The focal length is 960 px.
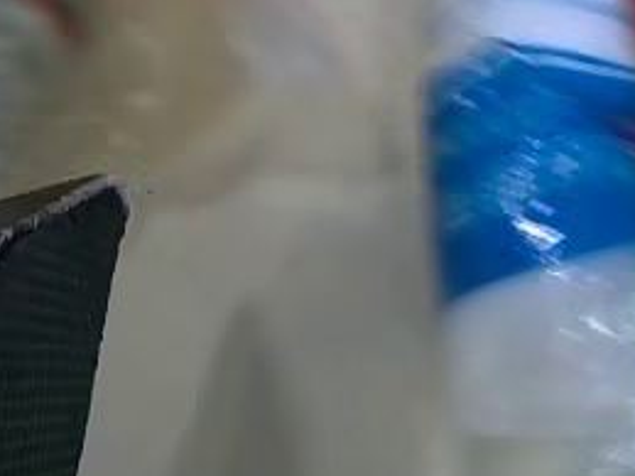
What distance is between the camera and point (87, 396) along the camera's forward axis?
90mm

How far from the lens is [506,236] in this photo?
0.132m

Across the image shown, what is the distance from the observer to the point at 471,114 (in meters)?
0.142

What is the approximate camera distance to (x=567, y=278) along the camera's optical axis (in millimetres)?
127

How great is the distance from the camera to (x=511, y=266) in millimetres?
130

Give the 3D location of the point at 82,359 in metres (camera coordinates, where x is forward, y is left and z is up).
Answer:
(0.089, 0.021, -0.011)

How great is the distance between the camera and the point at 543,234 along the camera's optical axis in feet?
0.426

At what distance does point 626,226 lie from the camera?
129 mm

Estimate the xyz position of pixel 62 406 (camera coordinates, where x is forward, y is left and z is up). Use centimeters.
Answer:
(8.4, 2.2, -1.4)

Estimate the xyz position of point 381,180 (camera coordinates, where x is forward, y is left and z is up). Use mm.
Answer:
(163, -11, 10)

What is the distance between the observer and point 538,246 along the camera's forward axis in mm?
130

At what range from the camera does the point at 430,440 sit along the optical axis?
0.479ft
